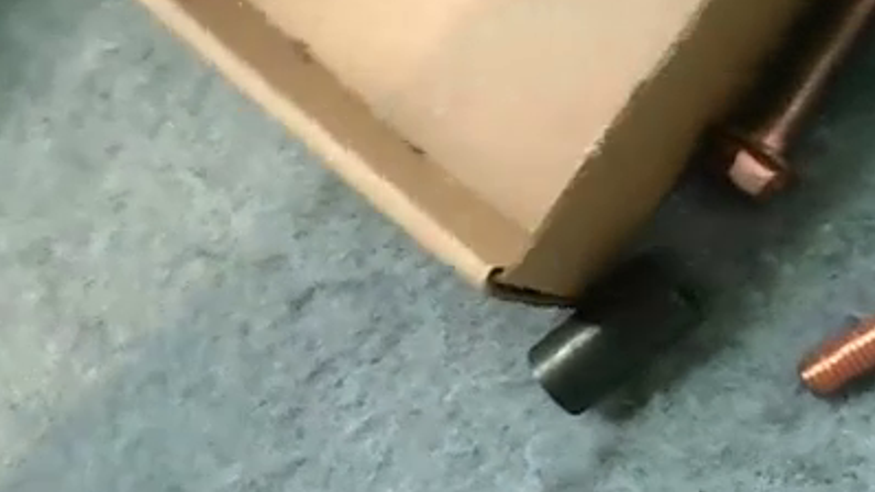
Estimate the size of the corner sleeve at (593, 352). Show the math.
True size ≈ 3.5 cm
Opposite edges: (548, 393), (677, 277)
Size in pixels = √((677 - 548)² + (393 - 277)²) = 173 px
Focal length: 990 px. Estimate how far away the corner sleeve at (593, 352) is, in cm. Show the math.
Depth = focal length × true size / size in pixels = 990 × 3.5 / 173 = 20.0 cm
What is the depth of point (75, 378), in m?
0.268
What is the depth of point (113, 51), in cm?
26.2
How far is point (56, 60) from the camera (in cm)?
26.8
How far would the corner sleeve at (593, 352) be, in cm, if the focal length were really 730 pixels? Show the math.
Depth = focal length × true size / size in pixels = 730 × 3.5 / 173 = 14.8 cm
